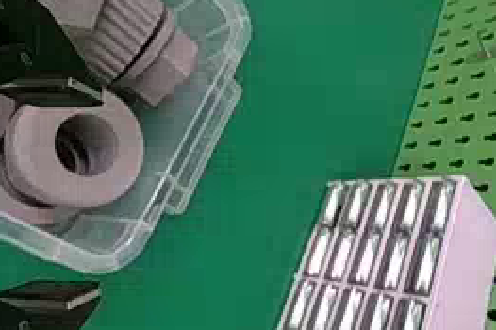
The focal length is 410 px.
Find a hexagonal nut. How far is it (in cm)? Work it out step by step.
Position in the image: (168, 72)
Edge pixels: (145, 100), (192, 41)
Apparent span = sqrt((192 - 145)^2 + (100 - 41)^2) = 75 px
True span: about 7.5 cm
Distance from the camera = focal length * true span / apparent span = 410 * 7.5 / 75 = 41.0 cm
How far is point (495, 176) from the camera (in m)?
0.644
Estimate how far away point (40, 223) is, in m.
0.338
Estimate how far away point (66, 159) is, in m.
0.365
